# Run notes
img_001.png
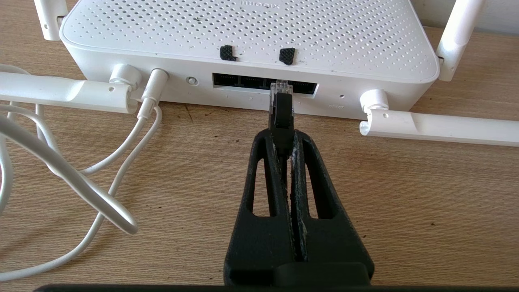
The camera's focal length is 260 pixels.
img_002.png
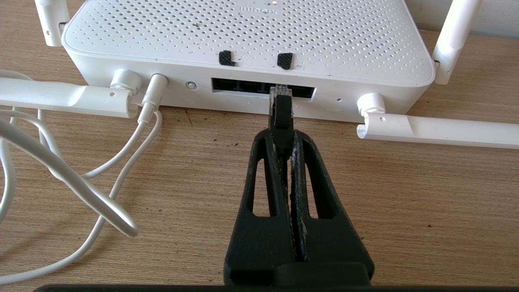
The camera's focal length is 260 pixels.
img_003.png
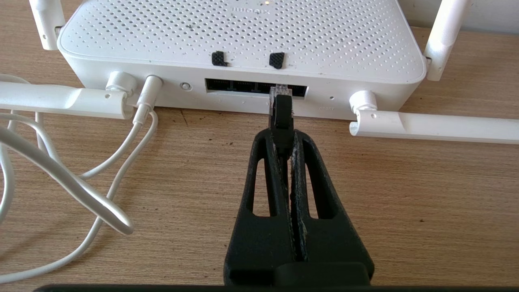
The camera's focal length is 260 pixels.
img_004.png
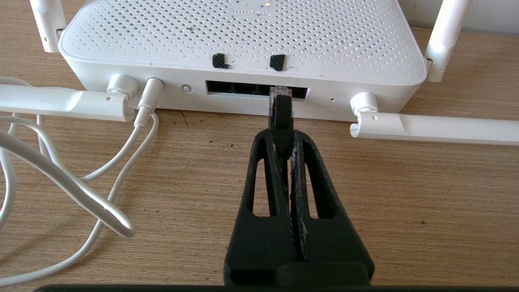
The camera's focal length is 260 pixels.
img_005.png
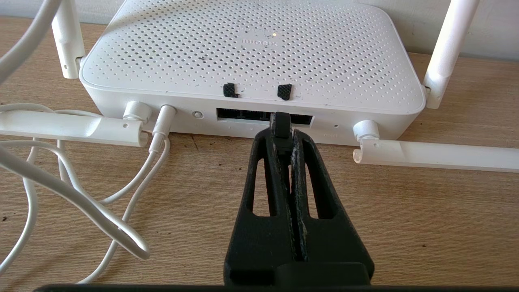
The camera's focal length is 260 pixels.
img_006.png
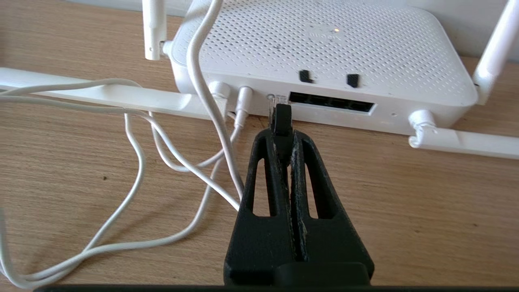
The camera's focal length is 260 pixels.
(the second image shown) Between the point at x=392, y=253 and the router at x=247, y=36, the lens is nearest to the point at x=392, y=253.
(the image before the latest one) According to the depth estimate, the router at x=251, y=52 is 17 cm from the camera.
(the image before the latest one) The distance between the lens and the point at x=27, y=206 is 14 cm.
